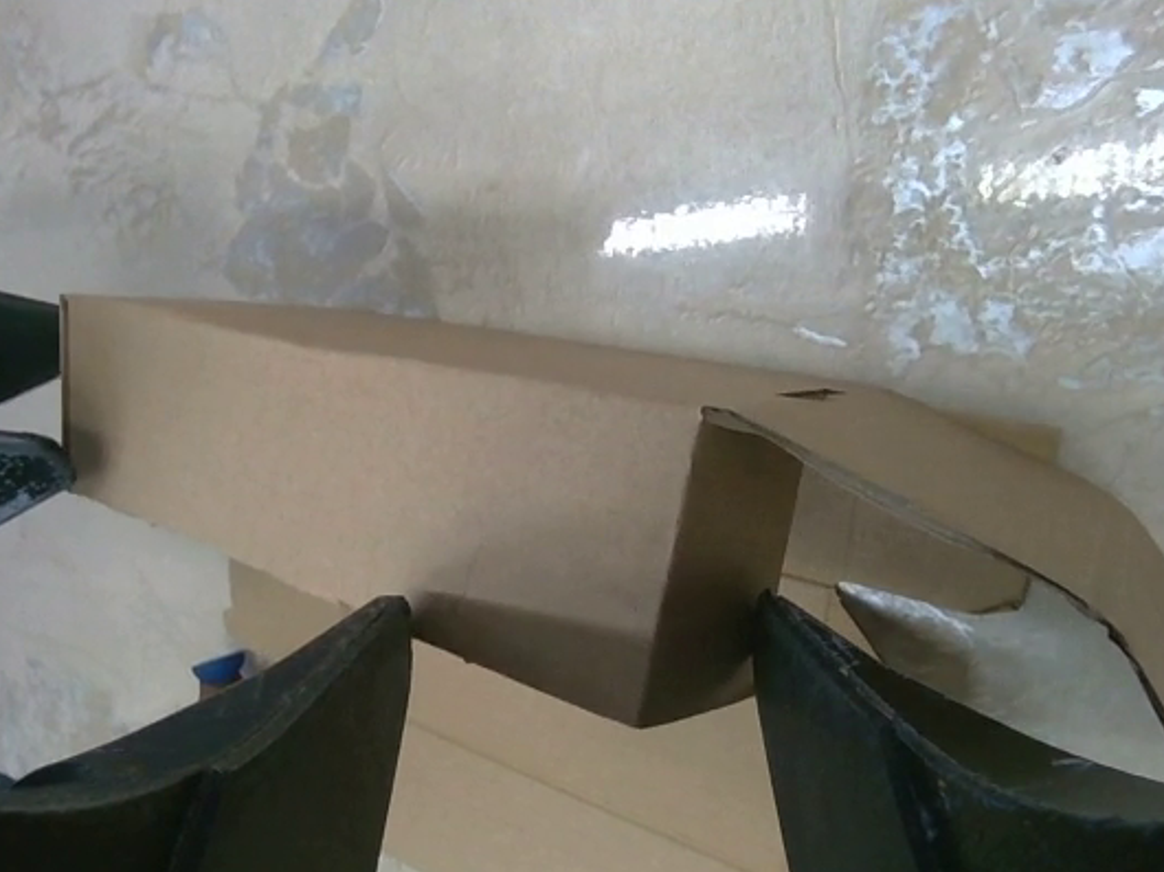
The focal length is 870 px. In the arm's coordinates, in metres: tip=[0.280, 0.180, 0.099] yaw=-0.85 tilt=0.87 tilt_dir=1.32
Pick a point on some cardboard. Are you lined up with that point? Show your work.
Cardboard: pixel (576, 506)
Where the gripper would land, going straight down: (578, 611)
Error right in the image ≈ 0.009 m
Error up in the image ≈ 0.022 m
Image right, in the arm's axes = (cos(yaw), sin(yaw)) = (cos(-0.85), sin(-0.85)) = (0.660, -0.751)
Image up, in the arm's axes = (-sin(yaw), cos(yaw)) = (0.751, 0.660)
Move = error right × image right + error up × image up = 0.009 × (0.660, -0.751) + 0.022 × (0.751, 0.660) = (0.022, 0.008) m
Target = tip + move = (0.280, 0.180) + (0.022, 0.008) = (0.302, 0.188) m
Length of the move = √(0.022² + 0.008²) = 0.023 m
Lined up (within 0.02 m)? 0.023 ≥ 0.02, so no
